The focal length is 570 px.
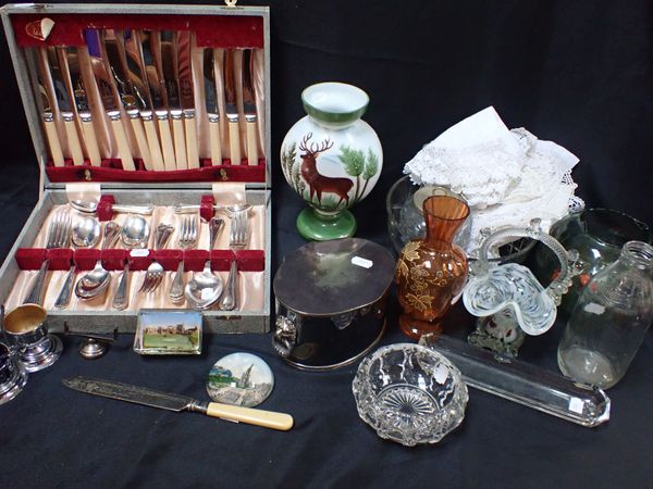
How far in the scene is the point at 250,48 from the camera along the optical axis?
93 cm

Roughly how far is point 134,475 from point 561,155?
0.81 metres

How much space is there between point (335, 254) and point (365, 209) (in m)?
0.27

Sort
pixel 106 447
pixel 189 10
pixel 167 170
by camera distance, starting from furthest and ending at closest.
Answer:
pixel 167 170
pixel 189 10
pixel 106 447

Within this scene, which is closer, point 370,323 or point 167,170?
point 370,323

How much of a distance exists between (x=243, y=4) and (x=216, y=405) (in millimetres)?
642

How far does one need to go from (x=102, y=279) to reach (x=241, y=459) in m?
0.37

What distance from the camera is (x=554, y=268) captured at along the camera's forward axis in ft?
2.98

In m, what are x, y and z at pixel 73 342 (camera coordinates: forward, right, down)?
(0.83, -0.37, 0.14)

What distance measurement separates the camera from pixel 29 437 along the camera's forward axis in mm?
715

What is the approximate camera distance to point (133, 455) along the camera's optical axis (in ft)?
2.31

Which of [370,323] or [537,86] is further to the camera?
[537,86]

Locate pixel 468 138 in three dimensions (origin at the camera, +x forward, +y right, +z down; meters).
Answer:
(0.98, 0.24, -0.18)

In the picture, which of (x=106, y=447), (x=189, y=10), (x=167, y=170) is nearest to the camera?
(x=106, y=447)

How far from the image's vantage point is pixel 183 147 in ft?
3.39

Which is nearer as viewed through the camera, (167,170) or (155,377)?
(155,377)

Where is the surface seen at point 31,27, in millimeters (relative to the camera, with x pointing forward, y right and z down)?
(905, -468, -344)

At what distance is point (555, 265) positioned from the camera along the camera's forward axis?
0.90 m

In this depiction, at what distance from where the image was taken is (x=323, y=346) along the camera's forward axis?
79 cm

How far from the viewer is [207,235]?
3.29 feet

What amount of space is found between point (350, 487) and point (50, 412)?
1.31ft

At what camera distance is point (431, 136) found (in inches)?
42.7

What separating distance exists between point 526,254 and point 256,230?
0.45 meters
